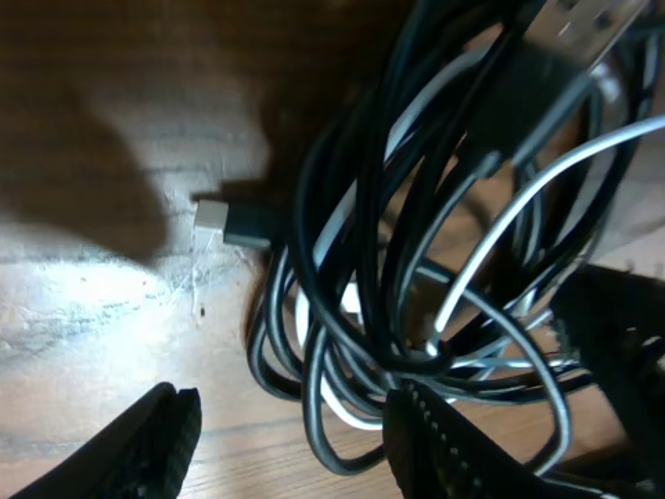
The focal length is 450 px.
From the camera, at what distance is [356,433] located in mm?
184

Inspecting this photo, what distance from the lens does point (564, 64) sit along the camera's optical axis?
0.238 feet

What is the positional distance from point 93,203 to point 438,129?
7.5cm

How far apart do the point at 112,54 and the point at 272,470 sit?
15.9 centimetres

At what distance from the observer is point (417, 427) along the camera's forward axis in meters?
0.080

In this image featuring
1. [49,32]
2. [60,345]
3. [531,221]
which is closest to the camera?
[49,32]

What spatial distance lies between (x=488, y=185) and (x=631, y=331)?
0.055 meters

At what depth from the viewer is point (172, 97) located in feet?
0.293

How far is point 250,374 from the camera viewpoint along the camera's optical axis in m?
0.143

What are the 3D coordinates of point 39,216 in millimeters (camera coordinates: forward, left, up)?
(91, 63, 7)

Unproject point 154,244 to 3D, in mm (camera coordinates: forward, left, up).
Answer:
(105, 43, 1)

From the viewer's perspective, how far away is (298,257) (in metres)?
0.089

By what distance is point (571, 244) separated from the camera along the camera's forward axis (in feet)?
0.479

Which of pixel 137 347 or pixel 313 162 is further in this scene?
pixel 137 347

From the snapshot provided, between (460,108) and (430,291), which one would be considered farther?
(430,291)

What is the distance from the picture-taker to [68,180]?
9.0 cm

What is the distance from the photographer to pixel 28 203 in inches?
3.49

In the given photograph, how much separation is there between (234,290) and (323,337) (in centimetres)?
3.7

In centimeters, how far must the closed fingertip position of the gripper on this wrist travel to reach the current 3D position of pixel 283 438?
8.4

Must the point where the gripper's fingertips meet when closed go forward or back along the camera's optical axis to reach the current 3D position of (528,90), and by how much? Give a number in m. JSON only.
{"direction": "back", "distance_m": 0.020}

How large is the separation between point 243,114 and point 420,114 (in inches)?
1.48

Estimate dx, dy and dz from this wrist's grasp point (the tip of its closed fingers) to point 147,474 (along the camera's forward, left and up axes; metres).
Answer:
(-0.027, 0.020, -0.001)

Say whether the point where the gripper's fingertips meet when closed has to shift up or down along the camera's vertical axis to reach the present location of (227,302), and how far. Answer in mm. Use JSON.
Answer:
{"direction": "up", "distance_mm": 19}

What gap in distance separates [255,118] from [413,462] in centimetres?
7.6

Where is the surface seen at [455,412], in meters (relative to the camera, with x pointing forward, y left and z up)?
(0.080, -0.021, -0.028)

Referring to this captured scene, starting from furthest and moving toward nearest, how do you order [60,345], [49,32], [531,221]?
1. [531,221]
2. [60,345]
3. [49,32]

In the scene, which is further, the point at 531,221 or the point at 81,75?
the point at 531,221
